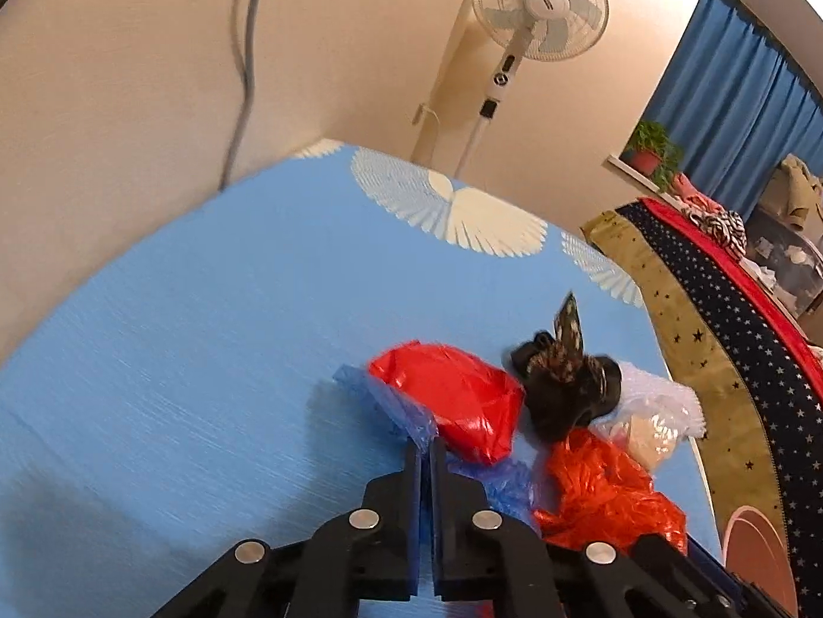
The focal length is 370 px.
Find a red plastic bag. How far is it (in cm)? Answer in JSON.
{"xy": [473, 401], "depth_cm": 15.9}
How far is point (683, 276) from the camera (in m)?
0.626
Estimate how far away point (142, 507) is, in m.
0.101
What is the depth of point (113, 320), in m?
0.144
